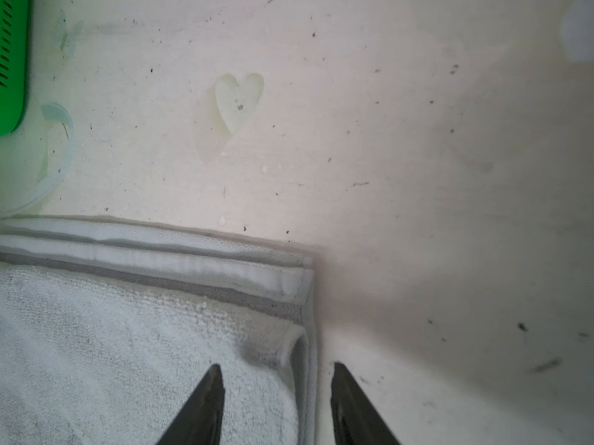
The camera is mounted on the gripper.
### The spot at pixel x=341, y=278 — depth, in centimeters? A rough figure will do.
12 centimeters.

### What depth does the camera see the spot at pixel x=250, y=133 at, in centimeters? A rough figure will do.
14 centimeters.

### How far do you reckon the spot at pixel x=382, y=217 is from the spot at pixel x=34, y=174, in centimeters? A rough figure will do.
30 centimeters.

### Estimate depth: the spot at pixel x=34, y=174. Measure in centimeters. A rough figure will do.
21 centimeters.

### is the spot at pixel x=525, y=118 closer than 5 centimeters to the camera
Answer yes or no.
No.

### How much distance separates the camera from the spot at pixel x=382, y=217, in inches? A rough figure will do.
5 inches.

